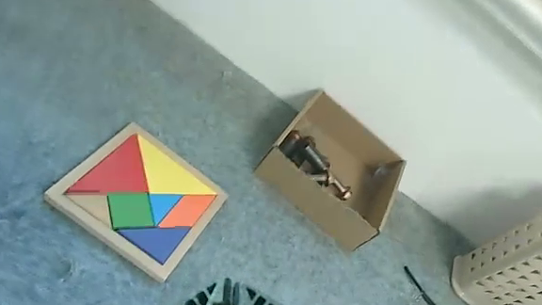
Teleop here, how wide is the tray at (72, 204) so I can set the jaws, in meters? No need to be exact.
0.12 m.
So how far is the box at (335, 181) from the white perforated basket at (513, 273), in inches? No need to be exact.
9 in.
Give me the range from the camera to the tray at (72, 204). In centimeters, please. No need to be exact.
35 cm.
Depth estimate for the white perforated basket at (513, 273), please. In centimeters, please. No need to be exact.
50 cm.
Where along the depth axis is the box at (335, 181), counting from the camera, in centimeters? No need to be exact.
52 cm.
